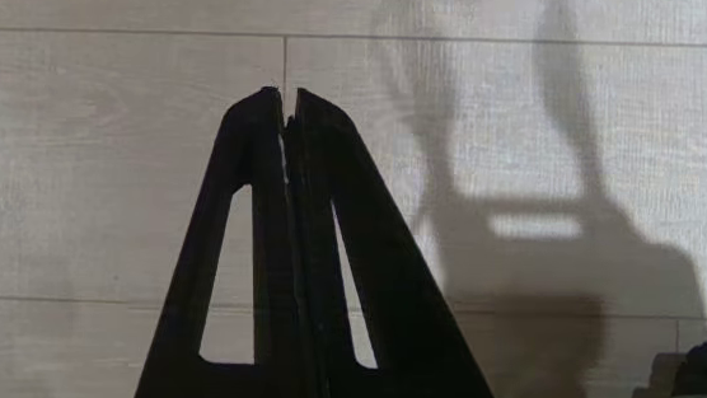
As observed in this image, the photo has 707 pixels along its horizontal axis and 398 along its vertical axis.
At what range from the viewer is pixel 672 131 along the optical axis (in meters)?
0.639

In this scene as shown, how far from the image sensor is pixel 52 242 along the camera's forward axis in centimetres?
57.4

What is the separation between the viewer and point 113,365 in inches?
22.79

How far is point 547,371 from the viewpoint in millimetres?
624

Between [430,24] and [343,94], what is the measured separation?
82 millimetres

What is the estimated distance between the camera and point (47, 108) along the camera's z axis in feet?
1.887

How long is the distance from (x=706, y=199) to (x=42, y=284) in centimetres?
48.2

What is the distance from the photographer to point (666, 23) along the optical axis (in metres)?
0.640

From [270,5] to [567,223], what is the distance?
266 mm

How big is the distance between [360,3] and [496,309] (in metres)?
0.242

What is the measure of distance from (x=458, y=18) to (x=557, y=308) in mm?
221

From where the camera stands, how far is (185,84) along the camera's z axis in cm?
59.0

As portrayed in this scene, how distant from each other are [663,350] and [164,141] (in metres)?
0.386

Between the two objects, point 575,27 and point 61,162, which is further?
point 575,27

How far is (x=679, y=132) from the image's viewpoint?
640 millimetres

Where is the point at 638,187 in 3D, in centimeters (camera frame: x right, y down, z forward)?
(20.1, -1.0, 63.5)

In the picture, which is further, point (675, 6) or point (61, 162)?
point (675, 6)

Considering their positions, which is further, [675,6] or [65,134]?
[675,6]

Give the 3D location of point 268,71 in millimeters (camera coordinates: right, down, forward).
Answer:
(-62, -94, 598)

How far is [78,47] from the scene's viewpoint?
57.9 centimetres

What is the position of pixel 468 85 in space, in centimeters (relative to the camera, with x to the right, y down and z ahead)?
(8.1, -8.4, 61.9)
